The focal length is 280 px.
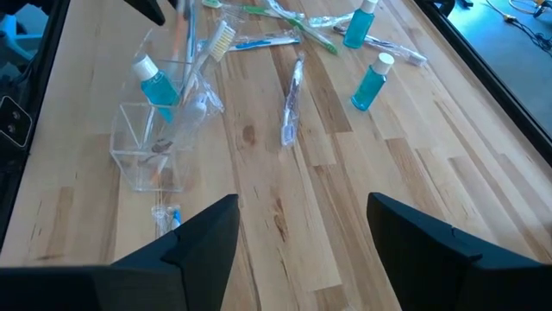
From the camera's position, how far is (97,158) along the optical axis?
1.041 ft

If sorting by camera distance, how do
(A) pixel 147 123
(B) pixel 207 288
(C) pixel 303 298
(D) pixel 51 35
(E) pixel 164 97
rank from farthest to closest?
(D) pixel 51 35
(A) pixel 147 123
(E) pixel 164 97
(C) pixel 303 298
(B) pixel 207 288

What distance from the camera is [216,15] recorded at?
502 mm

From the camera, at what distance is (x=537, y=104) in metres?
2.06

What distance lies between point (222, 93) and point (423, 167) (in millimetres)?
307

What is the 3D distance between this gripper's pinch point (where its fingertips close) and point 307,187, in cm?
23.8

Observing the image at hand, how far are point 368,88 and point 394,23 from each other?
29.7 cm

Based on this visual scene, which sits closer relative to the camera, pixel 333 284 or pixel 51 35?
pixel 333 284

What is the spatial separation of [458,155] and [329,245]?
263 mm

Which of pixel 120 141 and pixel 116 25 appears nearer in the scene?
pixel 120 141

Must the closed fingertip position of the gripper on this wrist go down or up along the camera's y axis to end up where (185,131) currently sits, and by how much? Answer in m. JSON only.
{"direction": "up", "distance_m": 0.035}

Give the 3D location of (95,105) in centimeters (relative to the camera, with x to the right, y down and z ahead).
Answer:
(-24.0, -6.3, 35.5)

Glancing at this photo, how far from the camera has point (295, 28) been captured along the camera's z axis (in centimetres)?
52.4

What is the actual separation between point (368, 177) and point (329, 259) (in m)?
0.12

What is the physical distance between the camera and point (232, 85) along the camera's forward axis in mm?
416

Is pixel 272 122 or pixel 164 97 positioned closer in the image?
pixel 164 97

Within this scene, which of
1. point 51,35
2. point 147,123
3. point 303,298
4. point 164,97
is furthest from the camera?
point 51,35

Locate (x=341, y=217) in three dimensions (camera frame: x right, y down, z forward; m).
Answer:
(0.072, 0.074, 0.331)

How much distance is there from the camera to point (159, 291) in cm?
4.9

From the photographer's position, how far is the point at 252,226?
1.005ft

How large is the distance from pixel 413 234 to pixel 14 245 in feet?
1.12

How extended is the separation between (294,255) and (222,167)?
0.13m

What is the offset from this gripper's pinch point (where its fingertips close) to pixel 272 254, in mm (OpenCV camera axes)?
(-20, 87, 185)

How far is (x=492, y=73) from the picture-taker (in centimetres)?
53.3

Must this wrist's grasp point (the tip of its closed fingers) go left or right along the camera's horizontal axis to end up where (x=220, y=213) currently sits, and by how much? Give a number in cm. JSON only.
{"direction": "left", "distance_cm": 2.9}

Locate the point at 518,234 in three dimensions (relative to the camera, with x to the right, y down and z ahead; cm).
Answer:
(31.2, 10.5, 36.1)

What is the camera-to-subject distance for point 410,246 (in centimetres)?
7.6
